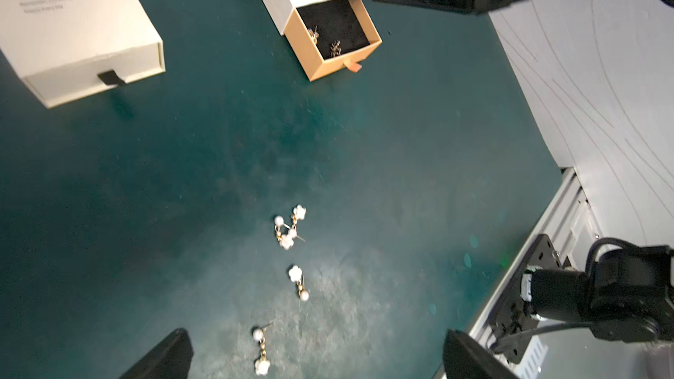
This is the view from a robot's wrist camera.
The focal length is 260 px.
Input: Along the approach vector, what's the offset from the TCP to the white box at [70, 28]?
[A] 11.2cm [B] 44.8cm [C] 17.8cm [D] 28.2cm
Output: A
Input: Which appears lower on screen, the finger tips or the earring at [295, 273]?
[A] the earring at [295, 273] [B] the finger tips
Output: B
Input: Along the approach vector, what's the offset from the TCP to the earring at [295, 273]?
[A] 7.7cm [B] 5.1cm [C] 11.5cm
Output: C
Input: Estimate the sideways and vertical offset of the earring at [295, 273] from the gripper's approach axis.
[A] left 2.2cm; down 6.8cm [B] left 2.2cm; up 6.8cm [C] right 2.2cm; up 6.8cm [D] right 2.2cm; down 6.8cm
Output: A
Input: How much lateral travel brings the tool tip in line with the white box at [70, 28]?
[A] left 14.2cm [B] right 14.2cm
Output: A
